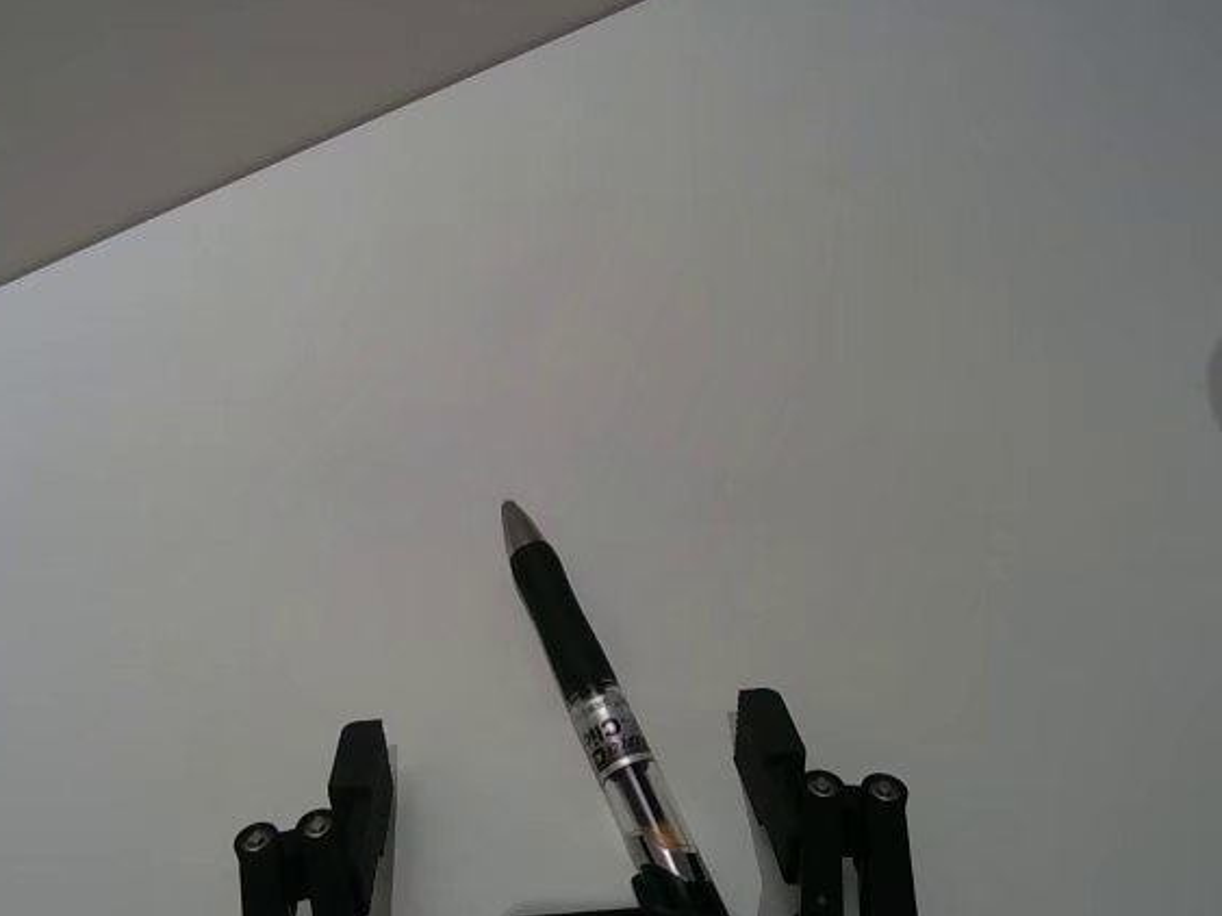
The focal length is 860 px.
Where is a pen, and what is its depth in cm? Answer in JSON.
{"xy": [669, 884], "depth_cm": 17.3}
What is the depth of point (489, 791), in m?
0.19
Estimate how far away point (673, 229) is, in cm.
27.6
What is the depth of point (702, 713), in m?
0.20
